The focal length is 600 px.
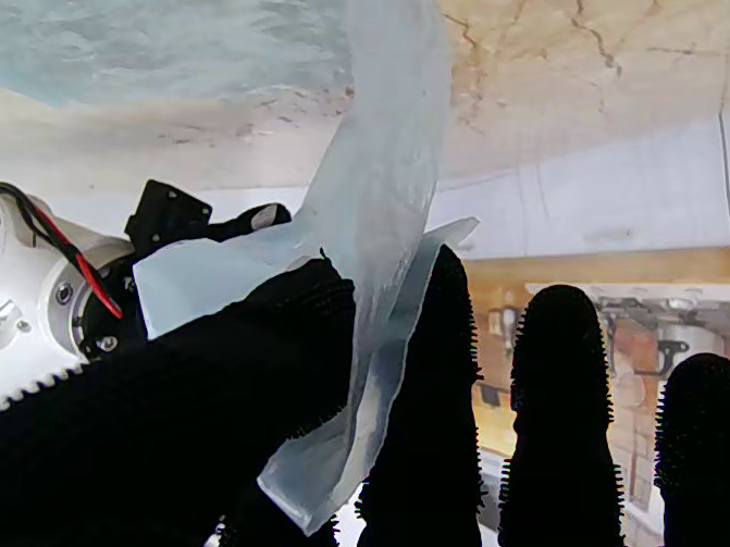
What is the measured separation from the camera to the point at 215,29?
0.272 m

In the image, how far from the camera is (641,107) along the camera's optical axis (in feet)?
1.610

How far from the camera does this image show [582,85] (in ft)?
1.316

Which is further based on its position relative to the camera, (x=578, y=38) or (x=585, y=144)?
(x=585, y=144)

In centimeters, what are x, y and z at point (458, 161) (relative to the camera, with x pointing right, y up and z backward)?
(12.3, 14.2, -77.5)

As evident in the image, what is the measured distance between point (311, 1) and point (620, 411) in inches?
25.35

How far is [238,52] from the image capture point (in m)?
0.305

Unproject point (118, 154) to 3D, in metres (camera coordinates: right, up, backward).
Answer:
(-0.229, 0.109, -0.599)

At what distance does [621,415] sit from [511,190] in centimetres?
36.7

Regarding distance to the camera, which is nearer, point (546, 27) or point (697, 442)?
point (697, 442)

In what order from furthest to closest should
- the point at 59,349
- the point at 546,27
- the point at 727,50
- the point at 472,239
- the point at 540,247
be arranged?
the point at 472,239 → the point at 540,247 → the point at 59,349 → the point at 727,50 → the point at 546,27

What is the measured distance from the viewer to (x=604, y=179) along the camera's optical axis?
2.351 ft

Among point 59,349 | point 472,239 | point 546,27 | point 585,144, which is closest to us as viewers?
point 546,27

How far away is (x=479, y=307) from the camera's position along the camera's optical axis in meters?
0.986

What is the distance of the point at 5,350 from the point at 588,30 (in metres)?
0.381

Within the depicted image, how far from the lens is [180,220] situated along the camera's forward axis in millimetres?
379

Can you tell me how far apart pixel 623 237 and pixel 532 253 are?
0.576 feet

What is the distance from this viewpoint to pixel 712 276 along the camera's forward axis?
1.908 ft

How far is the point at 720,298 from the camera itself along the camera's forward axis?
0.573m

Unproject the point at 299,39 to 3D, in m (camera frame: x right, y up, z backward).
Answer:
(-0.029, 0.107, -0.292)

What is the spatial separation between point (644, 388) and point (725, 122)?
12.20 inches

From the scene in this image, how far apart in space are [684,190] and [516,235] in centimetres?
30.7
